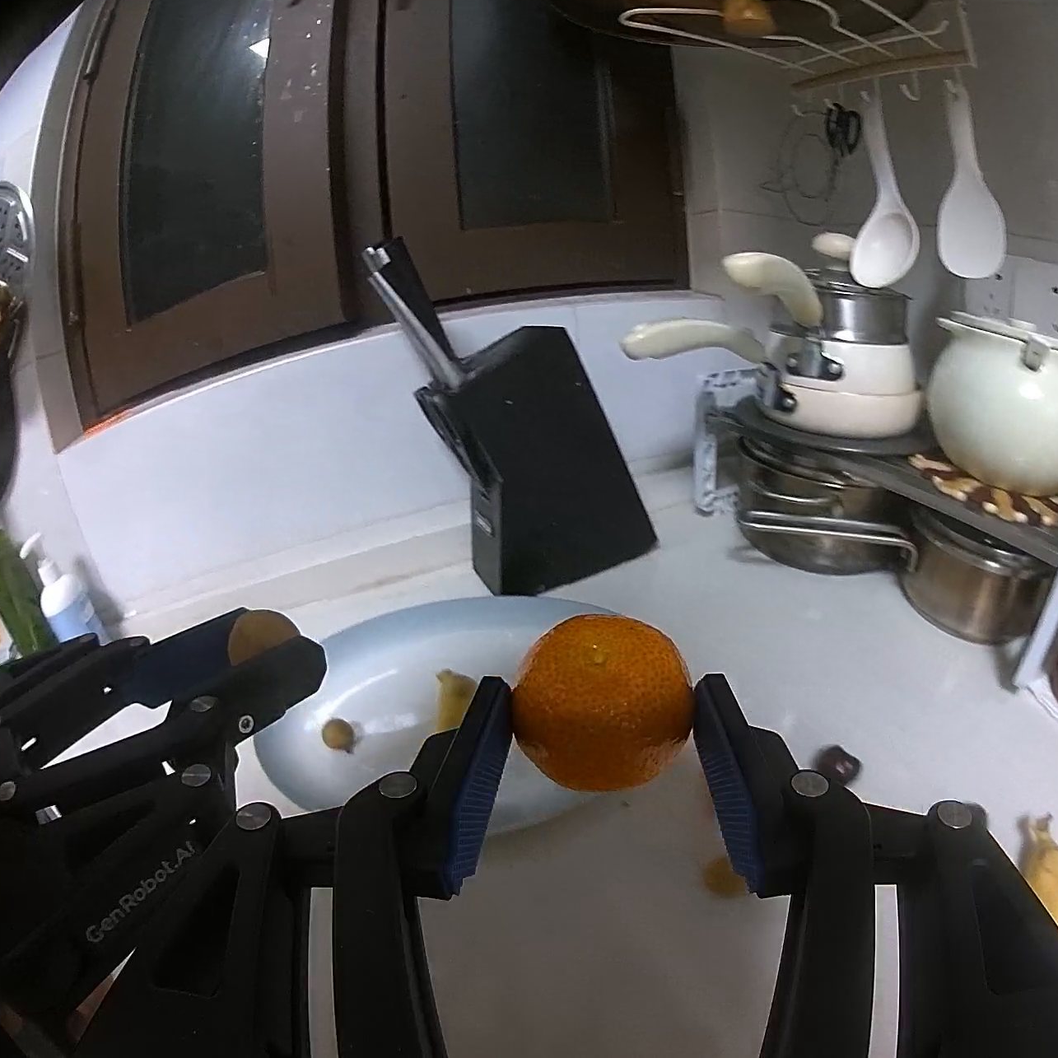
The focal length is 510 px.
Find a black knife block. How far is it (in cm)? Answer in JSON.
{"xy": [559, 513], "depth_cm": 43.9}
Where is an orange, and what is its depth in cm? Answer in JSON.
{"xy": [600, 699], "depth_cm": 10.8}
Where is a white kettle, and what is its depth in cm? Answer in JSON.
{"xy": [1012, 409], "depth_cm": 26.8}
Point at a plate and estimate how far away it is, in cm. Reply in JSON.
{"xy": [380, 684], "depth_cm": 36.3}
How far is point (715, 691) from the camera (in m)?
0.108
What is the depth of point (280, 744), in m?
0.293
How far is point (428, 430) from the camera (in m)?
0.468
